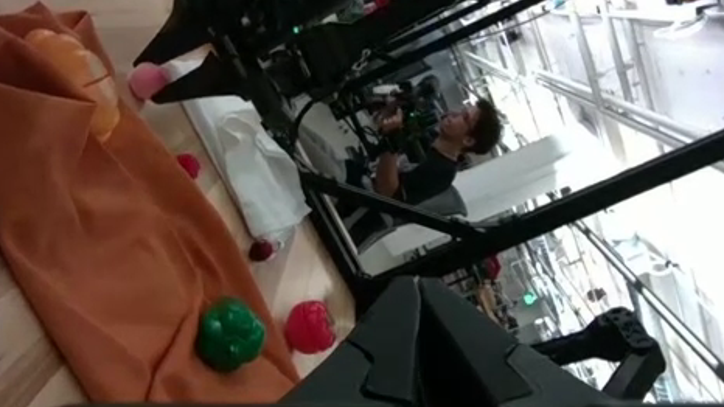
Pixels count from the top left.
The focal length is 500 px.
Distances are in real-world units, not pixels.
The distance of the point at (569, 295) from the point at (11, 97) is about 4.66 meters.
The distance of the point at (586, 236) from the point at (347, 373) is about 4.78 meters.
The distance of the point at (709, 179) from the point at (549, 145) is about 1.13 meters.
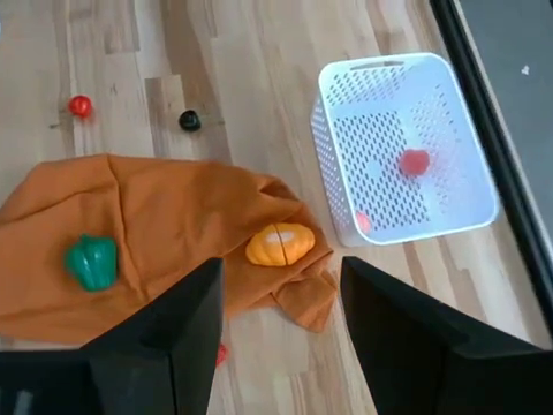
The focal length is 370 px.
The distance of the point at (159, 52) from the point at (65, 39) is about 0.12 meters.
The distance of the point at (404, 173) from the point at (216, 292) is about 0.40 meters.
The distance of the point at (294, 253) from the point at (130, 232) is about 0.17 meters.
